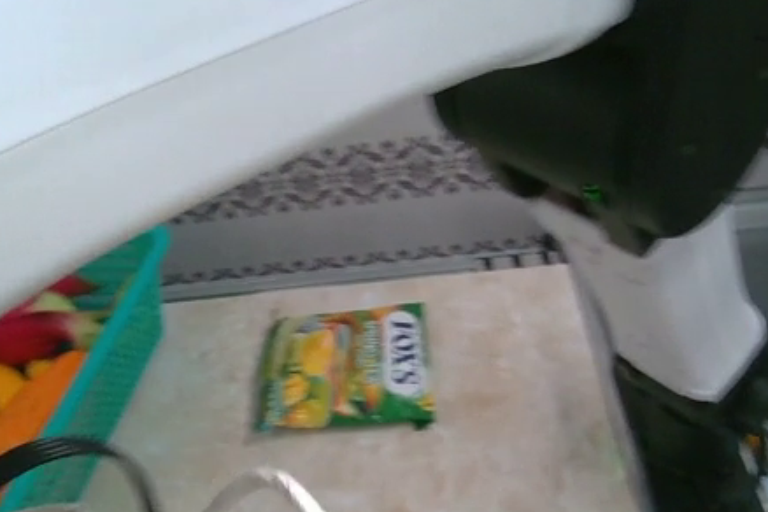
1. Before the grasp: does the green snack packet fit within a 300 mm grip aperture?
A. No
B. Yes
B
